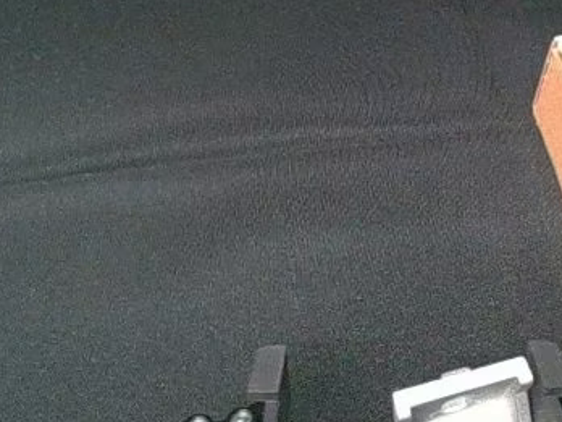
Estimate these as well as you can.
<question>What's the range from the camera to the surface at x=197, y=296, in inches? Just the number.</question>
<answer>8.8</answer>
<question>Give me the depth of the surface at x=110, y=298. Give it in inches. Just the number.</question>
<answer>8.9</answer>
<question>Of the surface at x=199, y=44 and the surface at x=113, y=398, which one is farther from the camera?</question>
<answer>surface at x=199, y=44</answer>
<question>Could you work out the distance between the surface at x=325, y=31 and the surface at x=370, y=99, in inches? Just the number.</question>
<answer>1.6</answer>
<question>how far away is the surface at x=199, y=44 from the surface at x=113, y=398
Give it in inches. Just the number.</question>
<answer>5.6</answer>
